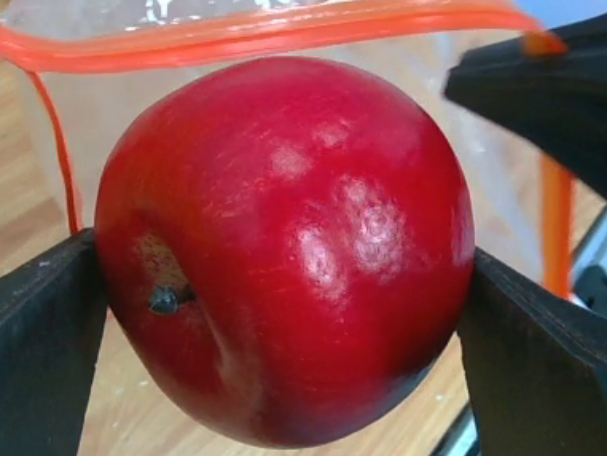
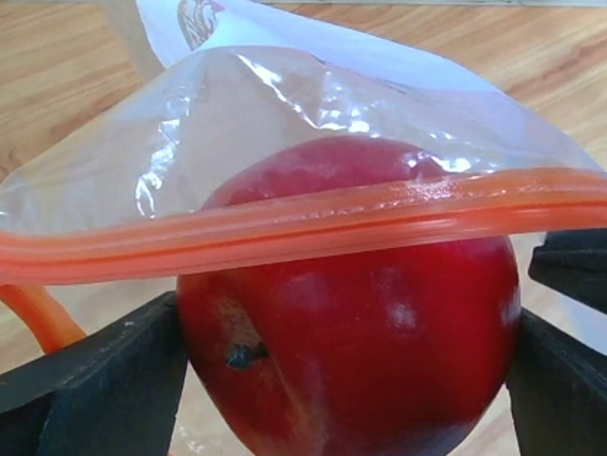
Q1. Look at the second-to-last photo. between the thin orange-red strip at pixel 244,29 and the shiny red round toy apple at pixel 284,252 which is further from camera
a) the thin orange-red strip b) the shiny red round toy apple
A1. a

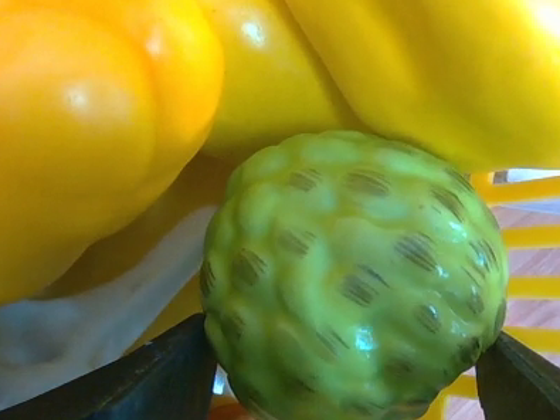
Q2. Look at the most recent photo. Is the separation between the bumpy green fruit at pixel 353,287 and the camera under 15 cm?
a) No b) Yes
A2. b

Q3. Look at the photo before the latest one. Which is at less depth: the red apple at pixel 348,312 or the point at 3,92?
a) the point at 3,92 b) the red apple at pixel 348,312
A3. b

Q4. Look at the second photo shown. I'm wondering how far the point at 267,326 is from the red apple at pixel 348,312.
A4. 1.7 cm

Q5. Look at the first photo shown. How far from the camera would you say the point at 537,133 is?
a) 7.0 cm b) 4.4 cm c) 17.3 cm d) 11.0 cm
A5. c

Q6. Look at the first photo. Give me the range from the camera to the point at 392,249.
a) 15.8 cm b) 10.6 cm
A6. b

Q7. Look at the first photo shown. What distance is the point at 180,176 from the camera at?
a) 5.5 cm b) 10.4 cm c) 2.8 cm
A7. b

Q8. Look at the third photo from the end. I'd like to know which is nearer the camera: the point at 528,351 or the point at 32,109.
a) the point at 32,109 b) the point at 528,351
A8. b

